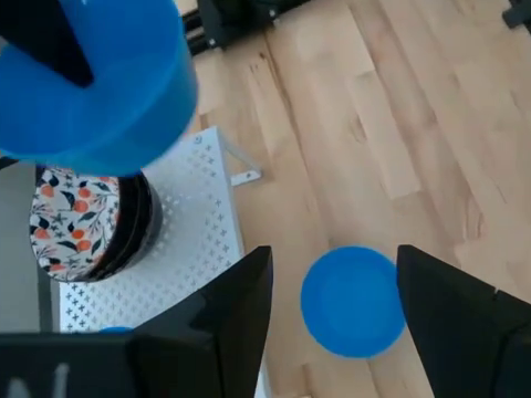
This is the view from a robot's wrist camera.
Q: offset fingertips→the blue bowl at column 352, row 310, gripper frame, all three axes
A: 46 mm right, 215 mm down, 267 mm forward
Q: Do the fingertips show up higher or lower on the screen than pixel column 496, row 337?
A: higher
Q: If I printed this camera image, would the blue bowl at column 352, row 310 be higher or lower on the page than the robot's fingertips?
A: lower
